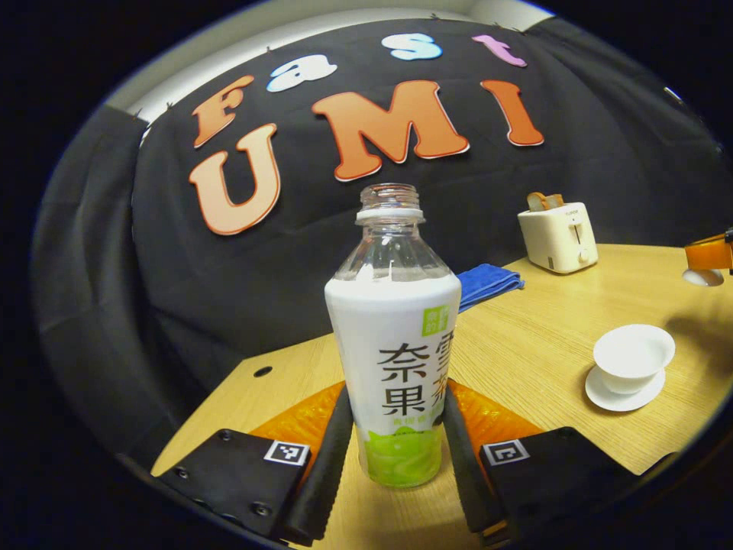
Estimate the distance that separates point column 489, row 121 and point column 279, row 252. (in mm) Around 808 mm.
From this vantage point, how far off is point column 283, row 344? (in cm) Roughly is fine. Around 67 cm.
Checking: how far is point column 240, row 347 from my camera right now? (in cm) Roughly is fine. Around 66 cm.
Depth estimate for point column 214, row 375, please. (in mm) Around 690 mm.
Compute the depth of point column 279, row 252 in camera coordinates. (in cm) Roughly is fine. Around 62 cm.
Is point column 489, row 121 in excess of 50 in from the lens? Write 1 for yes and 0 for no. 0
